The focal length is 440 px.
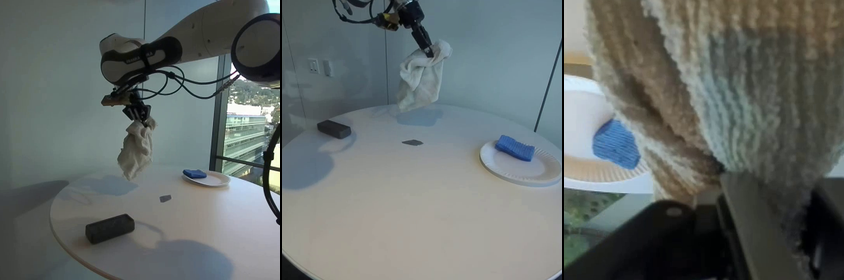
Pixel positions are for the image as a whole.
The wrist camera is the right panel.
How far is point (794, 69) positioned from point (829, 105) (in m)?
0.014

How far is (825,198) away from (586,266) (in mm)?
63

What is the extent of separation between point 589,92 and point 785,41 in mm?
464

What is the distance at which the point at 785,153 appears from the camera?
0.398ft

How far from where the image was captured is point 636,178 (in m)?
0.711

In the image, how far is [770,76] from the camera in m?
0.112

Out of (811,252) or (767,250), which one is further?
(811,252)

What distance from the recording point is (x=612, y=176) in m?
0.705

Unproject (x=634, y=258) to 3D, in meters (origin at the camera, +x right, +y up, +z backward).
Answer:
(-0.016, -0.026, -0.099)

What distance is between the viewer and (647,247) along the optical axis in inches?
4.02

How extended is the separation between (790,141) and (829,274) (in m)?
0.036

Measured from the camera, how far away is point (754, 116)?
11.7 centimetres

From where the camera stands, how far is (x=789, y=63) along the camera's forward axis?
11.1 cm

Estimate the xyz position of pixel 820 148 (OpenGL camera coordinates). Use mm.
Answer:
(32, -2, -121)

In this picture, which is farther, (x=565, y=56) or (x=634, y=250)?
(x=565, y=56)

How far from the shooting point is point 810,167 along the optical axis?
0.123 metres
